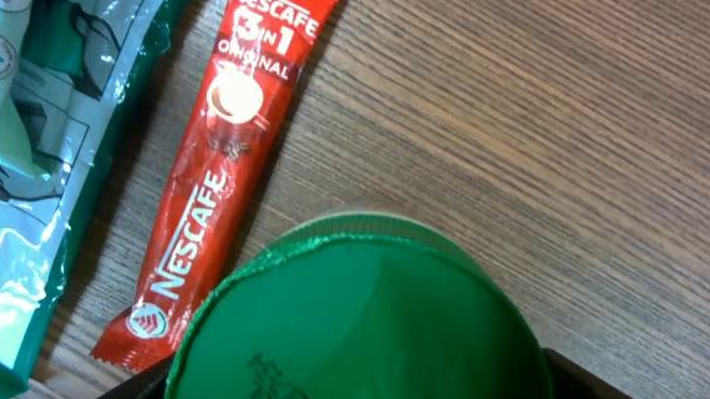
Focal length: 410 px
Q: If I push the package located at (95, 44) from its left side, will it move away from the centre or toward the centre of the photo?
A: toward the centre
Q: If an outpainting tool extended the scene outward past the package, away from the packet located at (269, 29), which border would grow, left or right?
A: left
